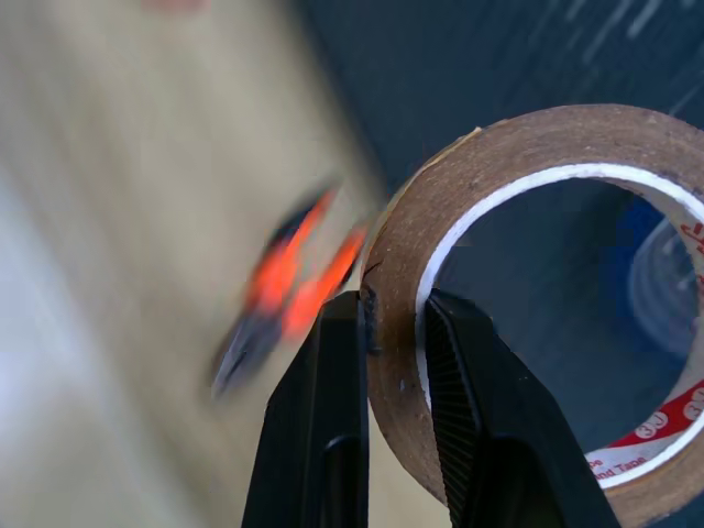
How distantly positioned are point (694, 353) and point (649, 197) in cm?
4.6

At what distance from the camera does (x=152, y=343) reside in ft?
0.667

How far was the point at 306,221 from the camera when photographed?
0.925ft

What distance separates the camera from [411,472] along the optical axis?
0.319 ft

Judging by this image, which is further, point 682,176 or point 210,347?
point 210,347

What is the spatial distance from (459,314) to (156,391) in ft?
0.548

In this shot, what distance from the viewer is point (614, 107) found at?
0.307 ft

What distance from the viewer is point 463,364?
0.070 metres

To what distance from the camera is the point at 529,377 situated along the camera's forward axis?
6.7cm

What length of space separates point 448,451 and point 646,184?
73 mm

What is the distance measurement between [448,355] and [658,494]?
6.9 cm

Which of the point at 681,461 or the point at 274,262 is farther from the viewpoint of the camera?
the point at 274,262

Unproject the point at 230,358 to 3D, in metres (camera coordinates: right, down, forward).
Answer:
(-0.061, 0.049, 0.225)

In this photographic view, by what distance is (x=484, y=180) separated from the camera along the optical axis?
93 mm

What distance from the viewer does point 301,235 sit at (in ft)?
0.908

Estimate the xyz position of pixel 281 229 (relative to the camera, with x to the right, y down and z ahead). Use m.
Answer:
(-0.041, -0.022, 0.268)

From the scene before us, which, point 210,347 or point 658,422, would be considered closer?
point 658,422

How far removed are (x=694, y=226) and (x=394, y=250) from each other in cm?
7.1

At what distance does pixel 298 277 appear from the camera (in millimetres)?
266

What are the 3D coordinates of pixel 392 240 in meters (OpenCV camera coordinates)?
(0.010, -0.005, 0.093)
